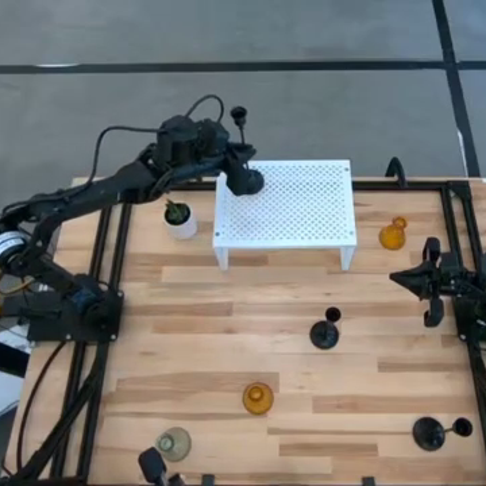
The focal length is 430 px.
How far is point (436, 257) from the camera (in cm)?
91.6
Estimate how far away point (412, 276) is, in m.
0.901
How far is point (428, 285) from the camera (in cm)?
86.9
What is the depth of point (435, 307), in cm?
82.5
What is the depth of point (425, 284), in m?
0.856
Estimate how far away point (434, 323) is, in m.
0.847
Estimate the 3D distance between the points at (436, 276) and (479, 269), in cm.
11.2
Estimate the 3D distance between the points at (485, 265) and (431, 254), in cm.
14.3
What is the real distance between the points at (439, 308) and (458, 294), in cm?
7.5
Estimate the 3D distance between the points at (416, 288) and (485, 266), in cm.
15.1
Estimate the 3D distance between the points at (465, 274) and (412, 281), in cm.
10.3
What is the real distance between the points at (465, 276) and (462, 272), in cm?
1.0
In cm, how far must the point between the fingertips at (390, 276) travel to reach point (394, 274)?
1.0
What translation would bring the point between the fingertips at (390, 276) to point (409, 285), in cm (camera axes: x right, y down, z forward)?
3.8, 1.9, -0.7
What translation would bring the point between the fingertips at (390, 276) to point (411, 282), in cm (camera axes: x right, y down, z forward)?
3.8, 1.3, -1.7
